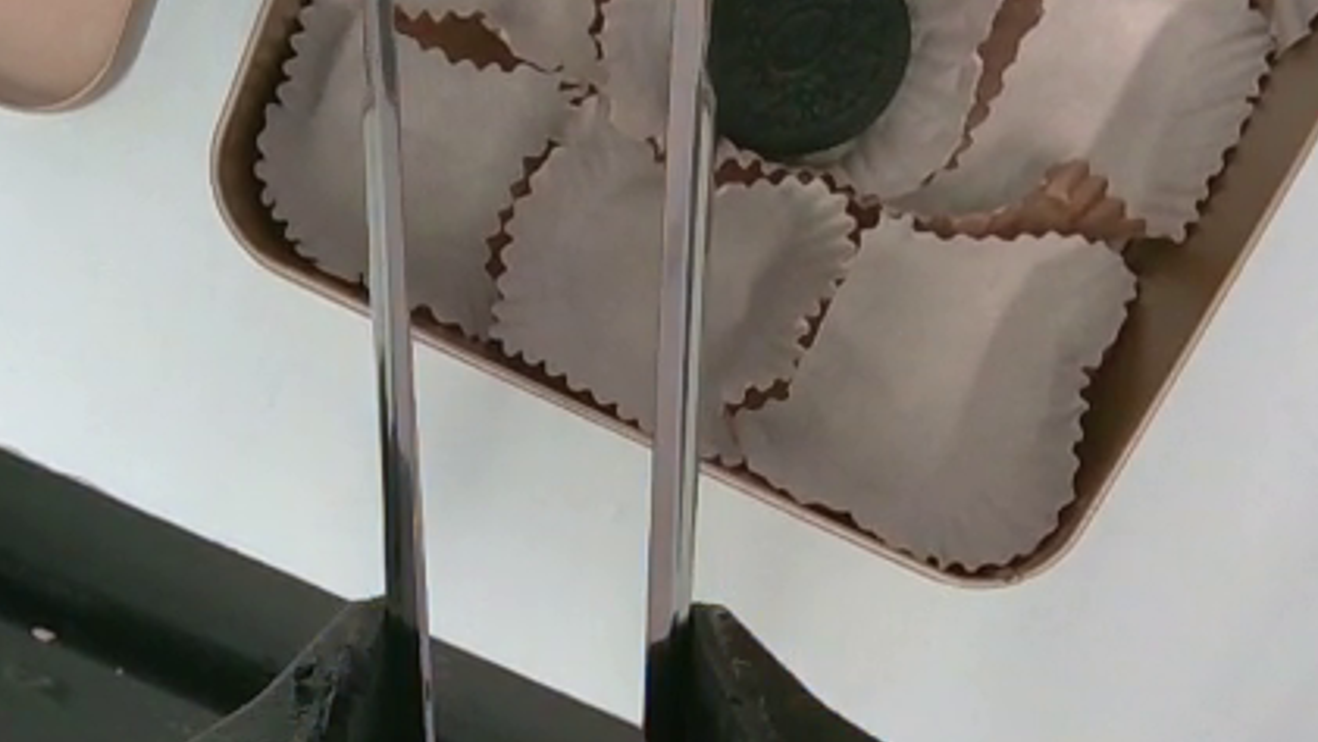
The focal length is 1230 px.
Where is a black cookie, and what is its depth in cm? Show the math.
Pixel: (806, 45)
Edge pixels: (709, 45), (909, 45)
Size in pixels = 909 − 709 = 200 px
Real size ≈ 4.2 cm
Distance from the camera = focal length × real size ÷ size in pixels = 1230 × 4.2 ÷ 200 = 25.8 cm
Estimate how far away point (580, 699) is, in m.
0.32
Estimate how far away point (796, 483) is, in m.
0.26
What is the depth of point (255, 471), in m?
0.30
